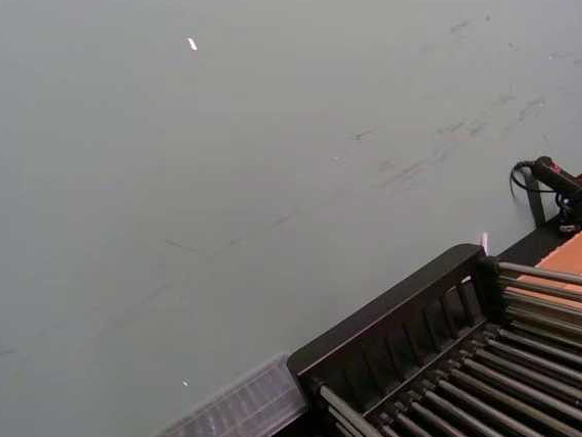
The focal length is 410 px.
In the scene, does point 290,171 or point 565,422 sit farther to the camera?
point 290,171

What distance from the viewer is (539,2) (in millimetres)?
503

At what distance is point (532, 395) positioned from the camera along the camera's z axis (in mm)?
306

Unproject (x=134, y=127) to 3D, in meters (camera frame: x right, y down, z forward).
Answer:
(-0.134, -0.078, 0.350)

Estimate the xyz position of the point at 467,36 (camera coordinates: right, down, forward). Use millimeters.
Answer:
(205, -213, 466)

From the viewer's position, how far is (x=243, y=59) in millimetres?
367

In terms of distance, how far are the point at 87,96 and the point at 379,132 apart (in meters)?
0.283

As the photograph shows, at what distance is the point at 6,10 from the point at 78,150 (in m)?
0.110

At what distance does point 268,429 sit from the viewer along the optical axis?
35.5cm

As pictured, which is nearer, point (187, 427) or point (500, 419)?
point (500, 419)

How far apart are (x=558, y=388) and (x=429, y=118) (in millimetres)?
299

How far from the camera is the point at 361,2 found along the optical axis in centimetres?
40.1

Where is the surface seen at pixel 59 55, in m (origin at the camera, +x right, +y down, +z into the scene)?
(-0.183, -0.129, 0.323)

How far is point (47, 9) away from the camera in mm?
314

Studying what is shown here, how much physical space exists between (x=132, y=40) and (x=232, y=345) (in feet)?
0.979

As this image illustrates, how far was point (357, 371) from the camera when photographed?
1.215ft

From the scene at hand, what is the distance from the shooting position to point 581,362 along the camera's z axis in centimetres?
30.9

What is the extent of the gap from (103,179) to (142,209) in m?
0.041

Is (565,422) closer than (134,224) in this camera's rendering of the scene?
Yes

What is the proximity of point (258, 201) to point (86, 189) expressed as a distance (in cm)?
15.2

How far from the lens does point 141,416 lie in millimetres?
399
